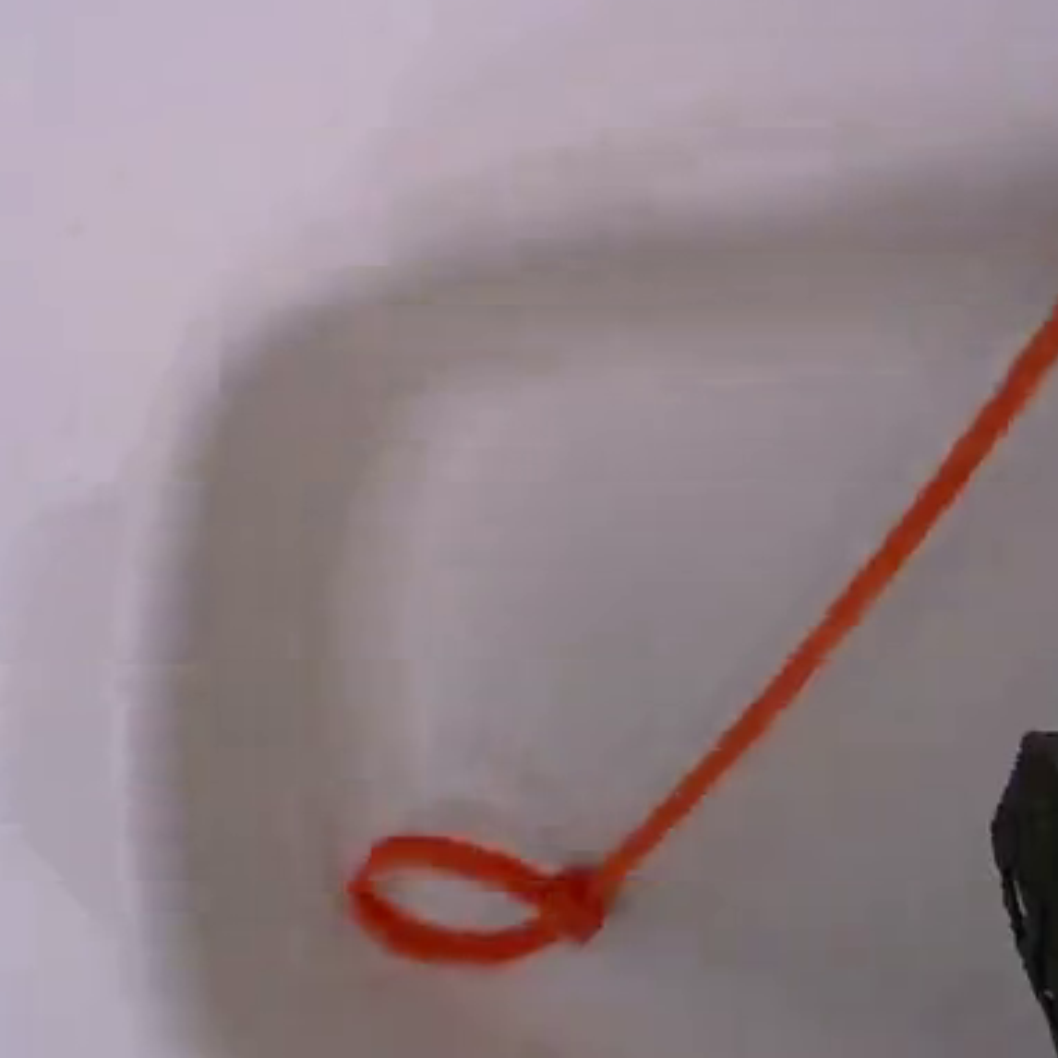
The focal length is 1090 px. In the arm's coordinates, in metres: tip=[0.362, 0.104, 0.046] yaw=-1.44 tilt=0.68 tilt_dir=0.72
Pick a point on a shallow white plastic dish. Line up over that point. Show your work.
Shallow white plastic dish: at (527, 497)
Spot straight below the gripper: (712, 673)
Gap right in the picture ≈ -0.031 m
Gap up in the picture ≈ 0.028 m
Picture right, in the arm's axes = (cos(yaw), sin(yaw)) = (cos(-1.44), sin(-1.44)) = (0.130, -0.991)
Picture up, in the arm's axes = (-sin(yaw), cos(yaw)) = (0.991, 0.130)
Move = gap right × picture right + gap up × picture up = -0.031 × (0.130, -0.991) + 0.028 × (0.991, 0.130) = (0.024, 0.034) m
Target = tip + move = (0.362, 0.104) + (0.024, 0.034) = (0.386, 0.138) m
Length of the move = √(0.024² + 0.034²) = 0.042 m
Lined up to begin with (within 0.02 m)? 0.042 ≥ 0.02, so no
